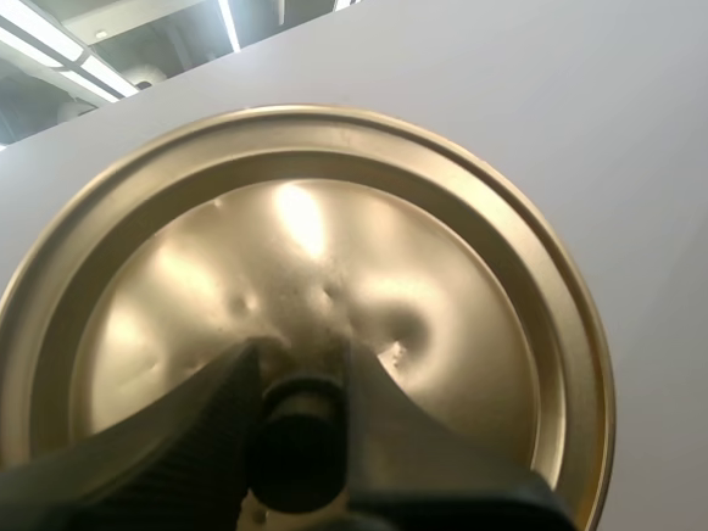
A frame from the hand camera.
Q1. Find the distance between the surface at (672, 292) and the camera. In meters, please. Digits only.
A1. 0.524

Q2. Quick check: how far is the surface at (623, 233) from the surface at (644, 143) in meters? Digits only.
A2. 0.097

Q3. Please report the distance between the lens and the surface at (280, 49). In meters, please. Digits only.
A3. 0.426

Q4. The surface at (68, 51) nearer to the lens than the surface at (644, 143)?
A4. no

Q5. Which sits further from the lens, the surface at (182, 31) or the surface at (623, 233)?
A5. surface at (182, 31)

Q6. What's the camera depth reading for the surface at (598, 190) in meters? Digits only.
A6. 0.492

